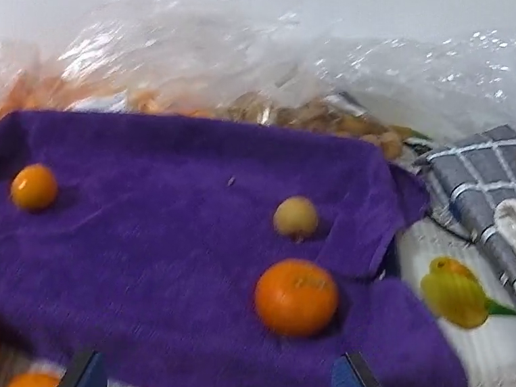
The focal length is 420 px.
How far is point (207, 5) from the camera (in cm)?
33.6
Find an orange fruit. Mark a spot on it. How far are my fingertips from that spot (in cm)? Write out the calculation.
Where the fingertips would meet: pixel (221, 365), depth: about 12.9 cm
Orange fruit: pixel (295, 291), depth: about 19.9 cm
Ahead = object depth - fingertip depth = 19.9 - 12.9 = 7.0 cm
Right of the fingertips: about 3.6 cm
Down from the fingertips: about -1.7 cm
Distance = sqrt(ahead^2 + right^2 + down^2) = sqrt(7.0^2 + 3.6^2 + (-1.7)^2) = 8.1 cm
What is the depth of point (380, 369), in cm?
15.9
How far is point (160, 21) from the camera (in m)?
0.356
